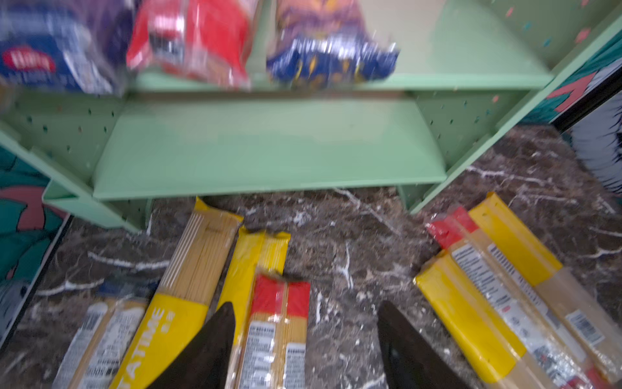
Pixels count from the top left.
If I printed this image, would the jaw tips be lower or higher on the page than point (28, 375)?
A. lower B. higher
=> B
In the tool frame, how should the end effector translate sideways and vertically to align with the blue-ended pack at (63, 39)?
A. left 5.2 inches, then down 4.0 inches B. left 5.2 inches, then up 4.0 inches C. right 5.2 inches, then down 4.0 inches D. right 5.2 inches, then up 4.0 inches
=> B
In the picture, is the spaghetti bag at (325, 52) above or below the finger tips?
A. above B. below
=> A
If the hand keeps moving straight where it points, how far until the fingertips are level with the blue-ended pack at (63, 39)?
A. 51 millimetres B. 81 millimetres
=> B
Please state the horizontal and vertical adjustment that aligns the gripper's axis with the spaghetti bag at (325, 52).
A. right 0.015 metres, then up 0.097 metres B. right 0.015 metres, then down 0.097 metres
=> A
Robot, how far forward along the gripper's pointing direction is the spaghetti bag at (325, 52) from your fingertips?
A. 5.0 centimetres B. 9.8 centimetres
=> B
